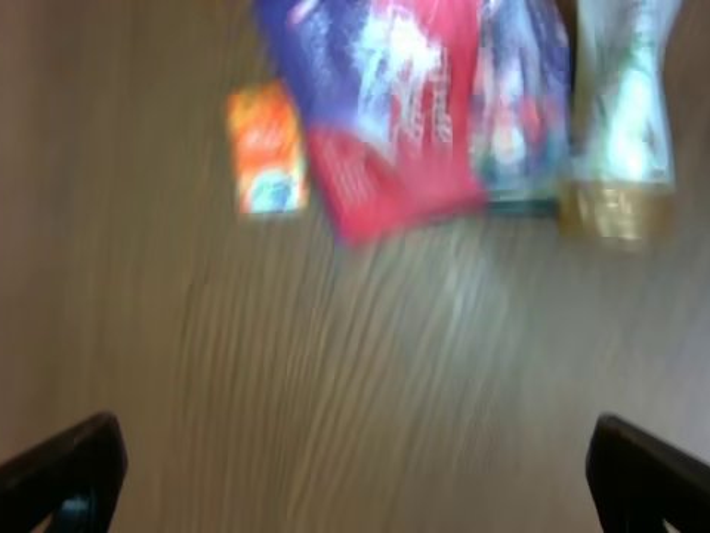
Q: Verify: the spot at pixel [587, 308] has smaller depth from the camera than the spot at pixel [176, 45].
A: Yes.
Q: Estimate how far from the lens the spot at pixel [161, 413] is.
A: 38.4cm.
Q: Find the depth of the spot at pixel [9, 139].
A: 38.2cm.
